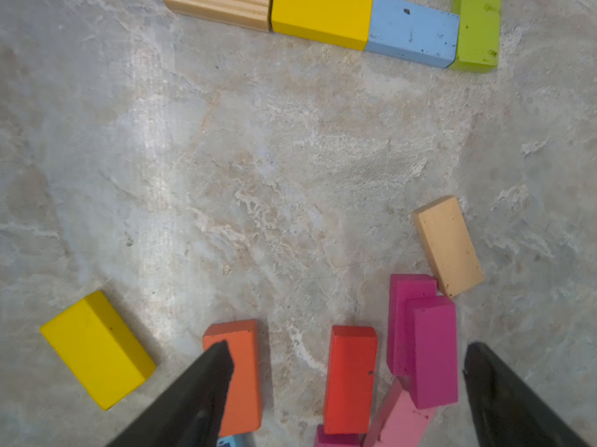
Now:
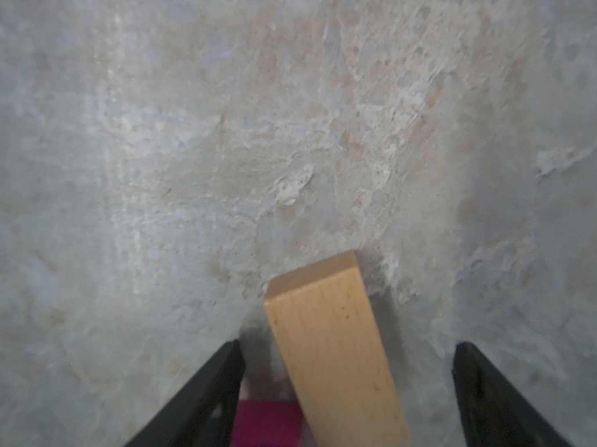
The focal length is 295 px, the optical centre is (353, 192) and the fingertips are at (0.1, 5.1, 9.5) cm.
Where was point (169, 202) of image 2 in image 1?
[368, 178]
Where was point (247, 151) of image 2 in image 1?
[399, 154]
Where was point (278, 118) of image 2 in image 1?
[411, 139]
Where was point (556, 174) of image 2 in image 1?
[532, 154]
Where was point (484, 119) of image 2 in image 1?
[496, 132]
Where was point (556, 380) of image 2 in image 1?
[548, 258]
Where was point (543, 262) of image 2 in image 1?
[532, 196]
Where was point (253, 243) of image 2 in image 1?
[403, 195]
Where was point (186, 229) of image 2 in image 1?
[375, 190]
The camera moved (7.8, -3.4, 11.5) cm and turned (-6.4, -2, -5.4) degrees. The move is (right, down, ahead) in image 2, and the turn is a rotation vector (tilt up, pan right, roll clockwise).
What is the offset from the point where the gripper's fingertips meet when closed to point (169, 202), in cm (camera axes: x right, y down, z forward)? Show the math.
In image 1: (368, 178)
Lens distortion: small
With the camera's turn undone = (368, 178) rotated by (6.4, 2, 5.4) degrees = (381, 147)
Parallax in x = 381 − 169 = 212 px
Pixels from centre = 381 − 353 = 28 px
Depth = (focal length × move right − pixels from centre × move ahead) ÷ parallax = (295 × 7.8 − 28 × 11.5) ÷ 212 = (2301 − 322) ÷ 212 = 1979 ÷ 212 = 9.3 cm
Right of the camera = (x − centre x) × depth ÷ focal length = (169 − 353) × 9.3 ÷ 295 = -5.8 cm
Down from the camera = (y − centre y) × depth ÷ focal length = (202 − 192) × 9.3 ÷ 295 = 0.3 cm
Offset = (right, down, depth) − fingertips = (-5.8, 0.3, 9.3) − (0.1, 5.1, 9.5) = (-5.9, -4.8, -0.2) cm
Between the fingers? no
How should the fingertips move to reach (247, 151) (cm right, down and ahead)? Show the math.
In image 1: (399, 154)
Lens distortion: small
With the camera's turn undone = (399, 154) rotated by (6.4, 2, 5.4) degrees = (416, 125)
Parallax in x = 416 − 247 = 169 px
Pixels from centre = 416 − 353 = 63 px
Depth = (focal length × move right − pixels from centre × move ahead) ÷ parallax = (295 × 7.8 − 63 × 11.5) ÷ 169 = (2301 − 724.5) ÷ 169 = 1576.5 ÷ 169 = 9.3 cm
Right of the camera = (x − centre x) × depth ÷ focal length = (247 − 353) × 9.3 ÷ 295 = -3.3 cm
Down from the camera = (y − centre y) × depth ÷ focal length = (151 − 192) × 9.3 ÷ 295 = -1.3 cm
Offset = (right, down, depth) − fingertips = (-3.3, -1.3, 9.3) − (0.1, 5.1, 9.5) = (-3.4, -6.4, -0.2) cm
Between the fingers? no
